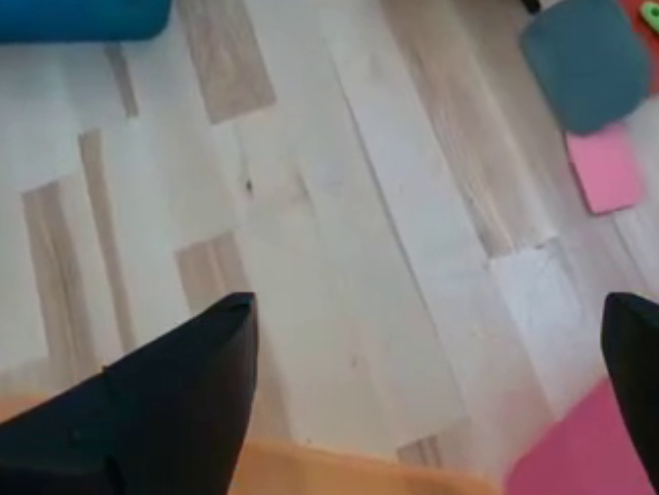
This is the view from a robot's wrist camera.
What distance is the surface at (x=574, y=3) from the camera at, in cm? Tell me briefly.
In camera coordinates, the surface at (x=574, y=3) has a depth of 38.9 cm.
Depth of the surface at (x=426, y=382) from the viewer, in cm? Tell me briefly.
The camera sees the surface at (x=426, y=382) at a depth of 36.8 cm.
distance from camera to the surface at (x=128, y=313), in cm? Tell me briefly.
The surface at (x=128, y=313) lies at roughly 40.4 cm from the camera.
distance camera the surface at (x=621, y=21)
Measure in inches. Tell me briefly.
Seen from the camera, the surface at (x=621, y=21) lies at a depth of 14.9 in.
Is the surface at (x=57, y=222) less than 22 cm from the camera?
No
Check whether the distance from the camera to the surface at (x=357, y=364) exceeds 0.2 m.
Yes
